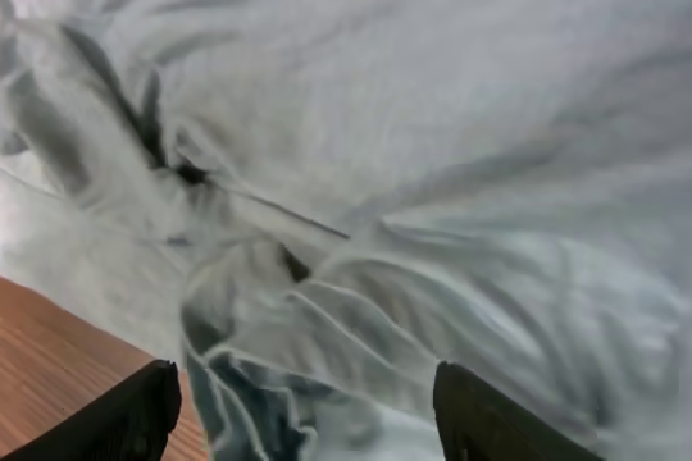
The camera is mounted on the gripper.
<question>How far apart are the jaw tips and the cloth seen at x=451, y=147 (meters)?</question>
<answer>Around 0.108 m, I'd say.</answer>
